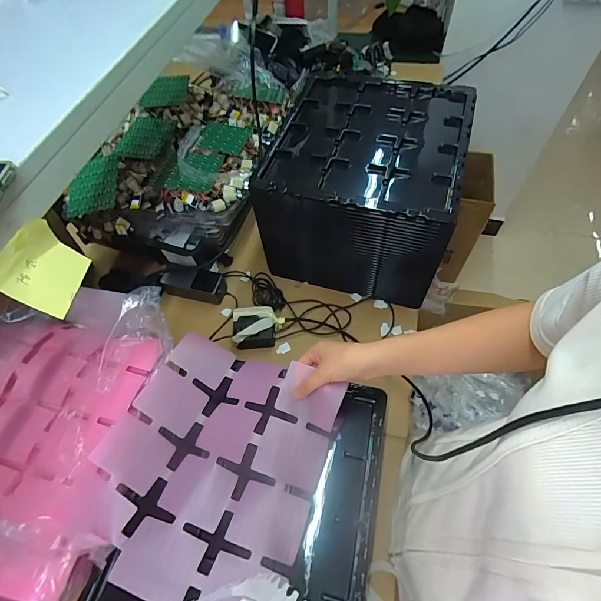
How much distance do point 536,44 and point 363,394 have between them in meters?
1.12

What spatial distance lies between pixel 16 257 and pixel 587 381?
0.45 metres

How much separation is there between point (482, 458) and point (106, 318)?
56.8 cm

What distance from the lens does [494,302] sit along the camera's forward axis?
3.487 ft

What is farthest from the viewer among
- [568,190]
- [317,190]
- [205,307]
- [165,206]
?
[568,190]

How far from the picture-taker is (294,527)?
450 millimetres

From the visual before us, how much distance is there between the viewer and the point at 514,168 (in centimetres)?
139.0

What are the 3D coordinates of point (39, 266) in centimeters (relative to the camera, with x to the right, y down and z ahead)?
(-25.0, -3.2, 34.2)

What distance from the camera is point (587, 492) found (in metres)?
0.20

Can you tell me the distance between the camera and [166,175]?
696 mm

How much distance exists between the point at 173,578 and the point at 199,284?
1.594 feet

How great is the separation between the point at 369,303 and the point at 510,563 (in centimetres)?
52.8

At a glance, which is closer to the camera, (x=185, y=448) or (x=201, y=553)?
(x=201, y=553)

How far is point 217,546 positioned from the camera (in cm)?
43.1

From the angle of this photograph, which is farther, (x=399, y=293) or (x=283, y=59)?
(x=283, y=59)

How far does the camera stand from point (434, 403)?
3.429ft

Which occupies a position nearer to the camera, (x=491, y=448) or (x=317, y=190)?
(x=491, y=448)

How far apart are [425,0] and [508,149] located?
1.903 feet

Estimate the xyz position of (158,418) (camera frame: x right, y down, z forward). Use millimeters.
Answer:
(-201, 167, 505)

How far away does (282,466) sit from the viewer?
1.551ft

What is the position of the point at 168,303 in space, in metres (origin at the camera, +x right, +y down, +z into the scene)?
(-0.284, 0.006, 0.767)

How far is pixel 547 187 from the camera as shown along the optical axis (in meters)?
1.52

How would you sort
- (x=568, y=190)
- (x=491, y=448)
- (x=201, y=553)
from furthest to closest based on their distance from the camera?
(x=568, y=190), (x=201, y=553), (x=491, y=448)
